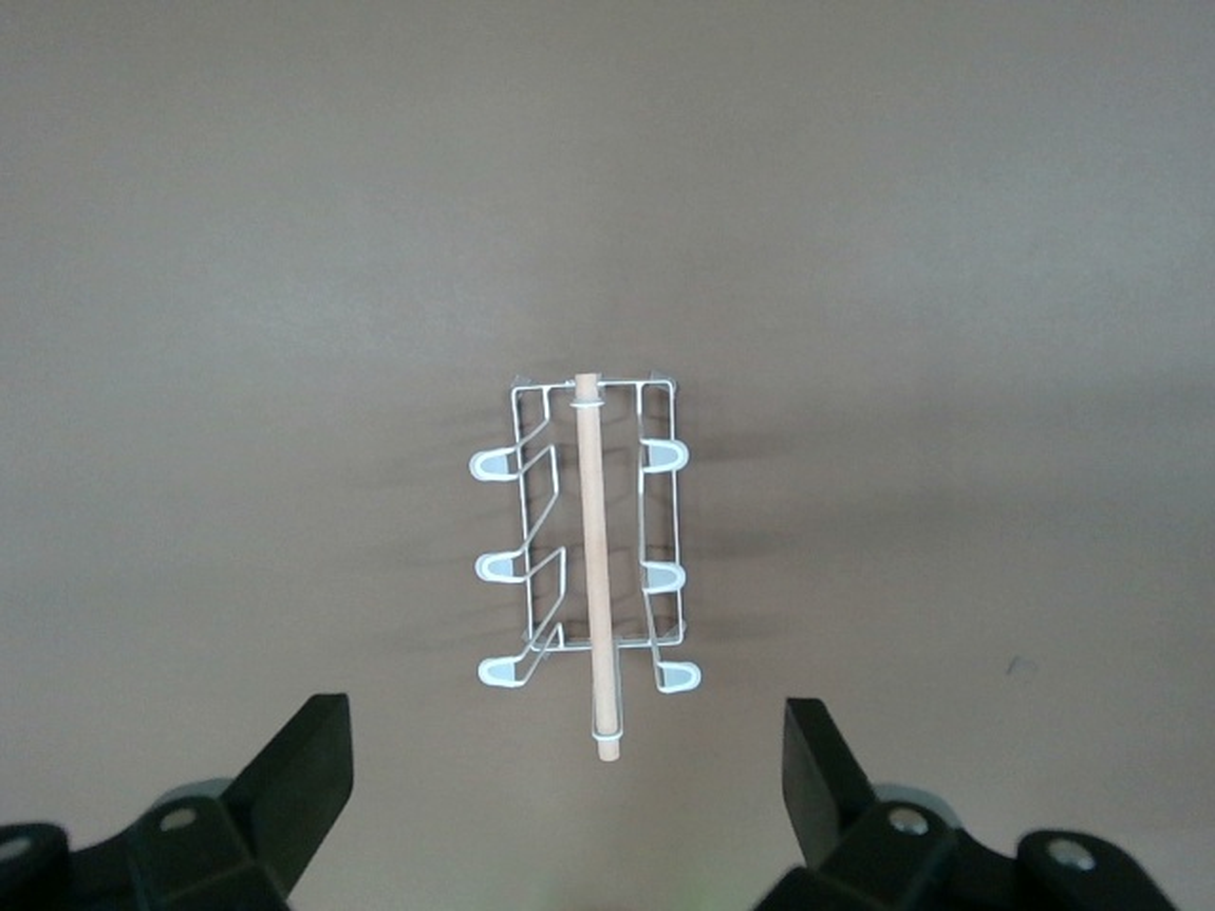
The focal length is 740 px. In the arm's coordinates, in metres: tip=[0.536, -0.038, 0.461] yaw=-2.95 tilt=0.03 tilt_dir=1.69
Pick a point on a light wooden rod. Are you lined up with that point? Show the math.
Light wooden rod: pixel (597, 560)
Going straight down, the gripper lands at: (597, 513)
Error right in the picture ≈ -0.001 m
Error up in the picture ≈ -0.029 m
Picture right, in the arm's axes = (cos(yaw), sin(yaw)) = (cos(-2.95), sin(-2.95)) = (-0.982, -0.190)
Picture up, in the arm's axes = (-sin(yaw), cos(yaw)) = (0.190, -0.982)
Move = error right * picture right + error up * picture up = -0.001 * (-0.982, -0.190) + (-0.029) * (0.190, -0.982) = (-0.005, 0.029) m
New position = tip + move = (0.536, -0.038) + (-0.005, 0.029) = (0.531, -0.009) m
Length of the move = sqrt((-0.005)^2 + 0.029^2) = 0.029 m
Lined up (within 0.02 m)? 0.029 >= 0.02, so no
